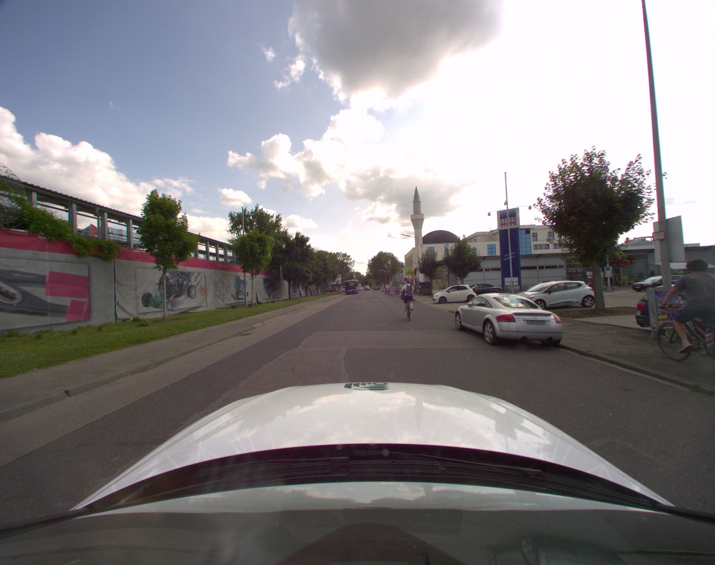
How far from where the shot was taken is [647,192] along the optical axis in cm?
1024

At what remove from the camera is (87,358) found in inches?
284

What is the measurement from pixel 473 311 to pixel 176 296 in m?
18.9

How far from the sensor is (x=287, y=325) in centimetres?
1294

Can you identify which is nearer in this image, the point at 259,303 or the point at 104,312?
the point at 104,312

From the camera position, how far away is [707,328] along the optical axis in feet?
14.9

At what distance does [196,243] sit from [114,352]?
8141mm

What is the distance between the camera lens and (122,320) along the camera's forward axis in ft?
46.4

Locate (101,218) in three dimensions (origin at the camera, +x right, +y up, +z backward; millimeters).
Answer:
(-13758, 3246, -14094)

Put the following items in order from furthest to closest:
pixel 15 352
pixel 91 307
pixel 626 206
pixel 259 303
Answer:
pixel 259 303
pixel 91 307
pixel 626 206
pixel 15 352

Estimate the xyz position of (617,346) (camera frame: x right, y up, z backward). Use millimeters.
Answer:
(5864, -1486, -6157)

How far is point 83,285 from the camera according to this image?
40.3 feet

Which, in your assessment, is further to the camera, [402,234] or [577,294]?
[402,234]

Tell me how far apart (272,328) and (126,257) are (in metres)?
9.66

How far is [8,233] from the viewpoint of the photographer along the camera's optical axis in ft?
32.1

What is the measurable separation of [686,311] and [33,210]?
19753mm

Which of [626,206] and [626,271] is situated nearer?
[626,206]

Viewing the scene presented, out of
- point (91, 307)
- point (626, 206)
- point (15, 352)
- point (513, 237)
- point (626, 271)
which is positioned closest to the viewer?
point (15, 352)

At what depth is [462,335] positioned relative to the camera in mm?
8088

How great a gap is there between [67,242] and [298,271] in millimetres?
22568

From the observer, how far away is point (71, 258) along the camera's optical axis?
1181 centimetres

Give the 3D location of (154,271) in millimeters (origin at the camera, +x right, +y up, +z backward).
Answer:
(-12803, 591, -16456)

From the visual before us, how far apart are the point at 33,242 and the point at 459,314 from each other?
16.6 meters
